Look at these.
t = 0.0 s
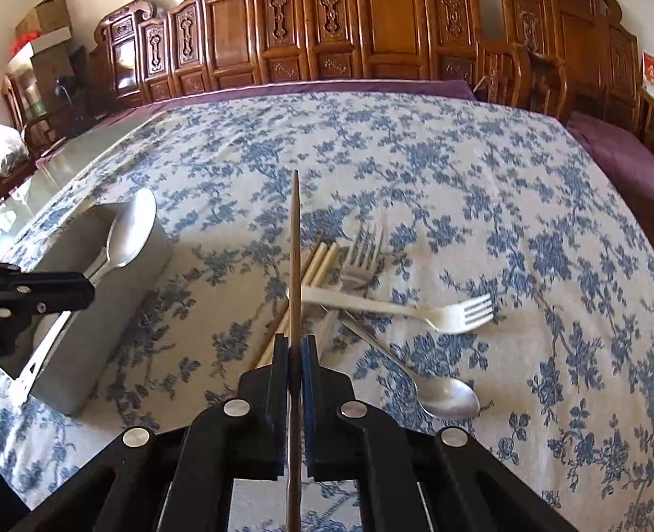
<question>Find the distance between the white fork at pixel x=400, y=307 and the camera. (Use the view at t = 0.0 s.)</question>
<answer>Estimated at 23.0 centimetres.</answer>
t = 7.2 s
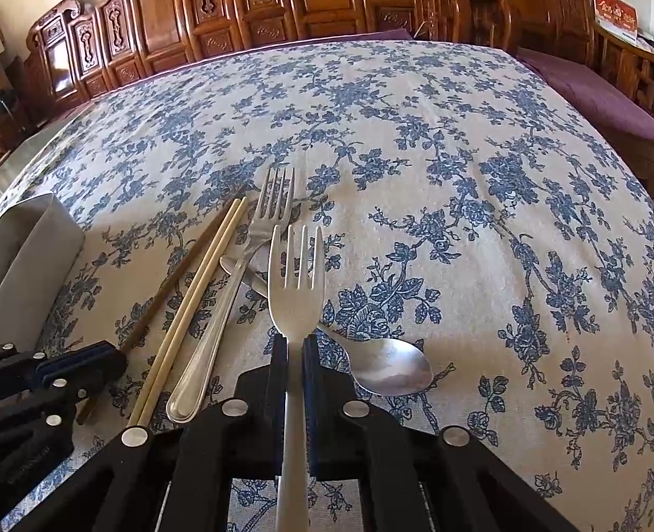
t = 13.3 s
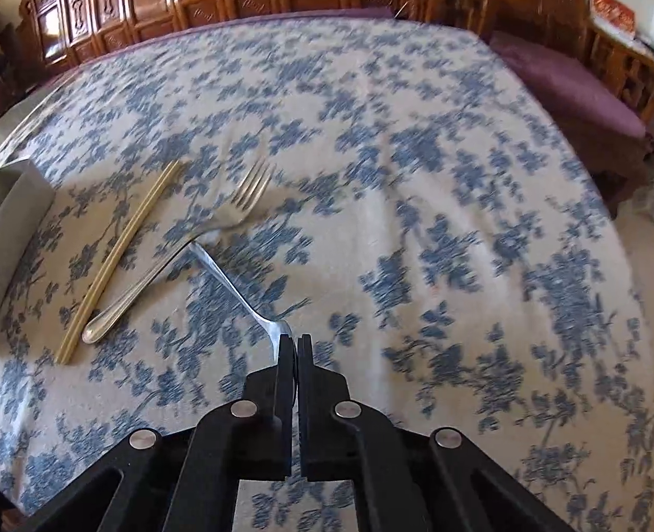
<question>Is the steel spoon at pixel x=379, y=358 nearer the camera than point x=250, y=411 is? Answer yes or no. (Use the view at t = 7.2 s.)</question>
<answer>No</answer>
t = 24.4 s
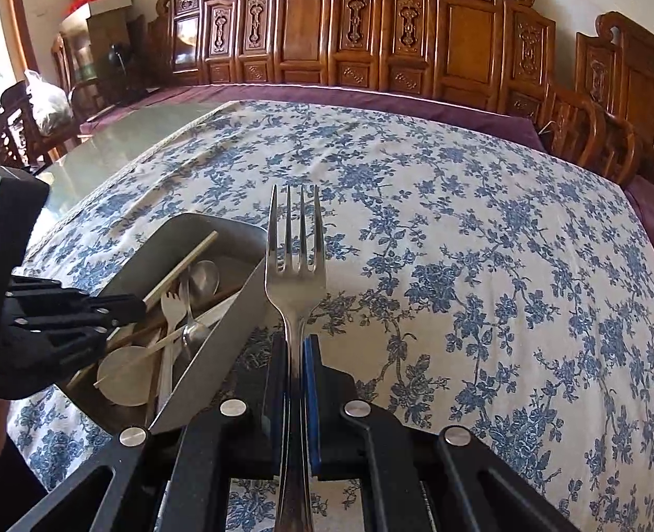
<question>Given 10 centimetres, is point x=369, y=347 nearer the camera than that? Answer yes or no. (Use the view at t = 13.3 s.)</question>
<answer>No</answer>
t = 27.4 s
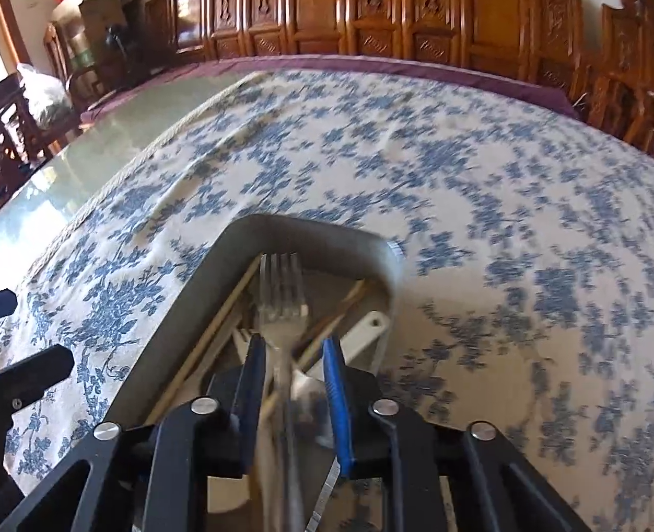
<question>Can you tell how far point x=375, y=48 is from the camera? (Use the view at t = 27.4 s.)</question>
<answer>Estimated at 102.5 centimetres.</answer>
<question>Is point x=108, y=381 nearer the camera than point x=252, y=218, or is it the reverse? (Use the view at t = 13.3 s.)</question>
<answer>Point x=108, y=381 sits closer.</answer>
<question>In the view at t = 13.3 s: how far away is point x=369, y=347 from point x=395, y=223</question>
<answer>About 8.7 centimetres apart.</answer>
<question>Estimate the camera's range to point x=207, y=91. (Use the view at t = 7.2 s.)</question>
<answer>It's roughly 41.9 centimetres from the lens.</answer>
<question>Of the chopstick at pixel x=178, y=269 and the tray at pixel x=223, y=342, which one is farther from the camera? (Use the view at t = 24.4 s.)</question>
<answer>The chopstick, it's more distant.</answer>
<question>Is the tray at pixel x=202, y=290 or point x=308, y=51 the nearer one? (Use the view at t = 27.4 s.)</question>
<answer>Going with the tray at pixel x=202, y=290.</answer>
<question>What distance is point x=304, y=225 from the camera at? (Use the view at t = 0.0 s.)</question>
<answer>Approximately 30.6 centimetres.</answer>
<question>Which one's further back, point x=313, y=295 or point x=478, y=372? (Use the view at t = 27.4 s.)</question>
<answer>That's point x=313, y=295.</answer>
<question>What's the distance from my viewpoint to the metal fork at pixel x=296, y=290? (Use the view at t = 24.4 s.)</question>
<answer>Around 13.9 centimetres.</answer>
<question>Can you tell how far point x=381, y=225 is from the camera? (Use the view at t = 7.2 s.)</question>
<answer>Looks like 20.3 centimetres.</answer>
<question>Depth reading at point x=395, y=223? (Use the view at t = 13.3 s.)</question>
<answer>Estimated at 21.0 centimetres.</answer>
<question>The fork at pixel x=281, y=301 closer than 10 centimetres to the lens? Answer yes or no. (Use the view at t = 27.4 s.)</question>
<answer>No</answer>
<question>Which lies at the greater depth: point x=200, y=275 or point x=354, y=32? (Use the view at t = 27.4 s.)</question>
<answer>The farther one is point x=354, y=32.</answer>
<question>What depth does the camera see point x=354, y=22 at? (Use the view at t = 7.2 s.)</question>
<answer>It's roughly 93.6 centimetres from the lens.</answer>
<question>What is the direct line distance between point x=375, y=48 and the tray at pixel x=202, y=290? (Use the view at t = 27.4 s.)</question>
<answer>Looks like 121.5 centimetres.</answer>
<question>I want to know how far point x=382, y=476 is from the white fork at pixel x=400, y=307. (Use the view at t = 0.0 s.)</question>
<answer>Straight line: 17.9 centimetres.</answer>
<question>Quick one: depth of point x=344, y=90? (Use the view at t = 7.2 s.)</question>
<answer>Close to 34.7 centimetres.</answer>
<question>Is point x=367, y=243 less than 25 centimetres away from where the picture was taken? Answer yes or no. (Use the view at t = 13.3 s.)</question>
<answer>Yes</answer>
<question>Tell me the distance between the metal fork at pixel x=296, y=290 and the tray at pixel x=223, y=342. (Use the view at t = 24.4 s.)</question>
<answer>Just about 10.8 centimetres.</answer>
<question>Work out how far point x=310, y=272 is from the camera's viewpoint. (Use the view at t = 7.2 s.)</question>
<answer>17.3 centimetres, roughly.</answer>
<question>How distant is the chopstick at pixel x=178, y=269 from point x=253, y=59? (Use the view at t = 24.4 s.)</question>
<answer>They're about 140.3 centimetres apart.</answer>
